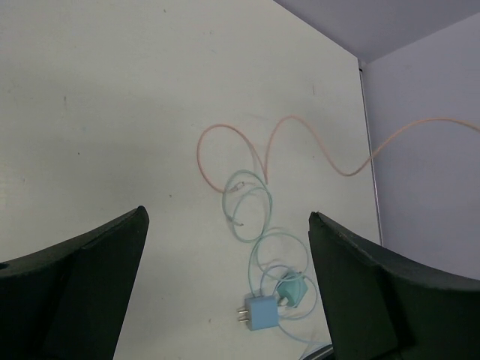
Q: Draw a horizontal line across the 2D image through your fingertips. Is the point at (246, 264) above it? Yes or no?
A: No.
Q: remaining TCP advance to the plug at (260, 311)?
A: The approach depth from the fingertips to the plug at (260, 311) is about 4.5 cm.
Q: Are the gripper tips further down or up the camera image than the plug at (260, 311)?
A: The gripper tips are further up in the camera image.
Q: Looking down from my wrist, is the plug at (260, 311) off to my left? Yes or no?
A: no
